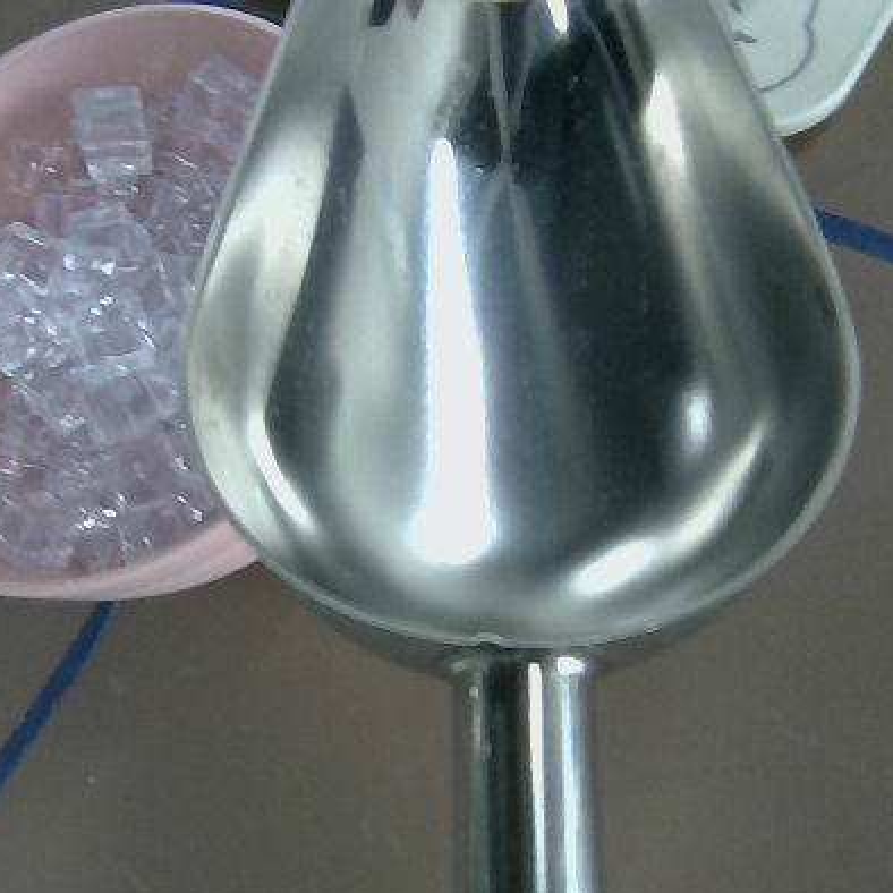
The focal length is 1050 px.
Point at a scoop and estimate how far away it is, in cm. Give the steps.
Pixel: (524, 363)
Edge pixels: (254, 543), (789, 543)
Apparent size = 789 - 254 = 535 px
True size ~ 7.6 cm
Depth = focal length * true size / apparent size = 1050 * 7.6 / 535 = 14.9 cm
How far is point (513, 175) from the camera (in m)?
0.15
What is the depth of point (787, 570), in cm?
33.2
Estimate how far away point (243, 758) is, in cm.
36.4
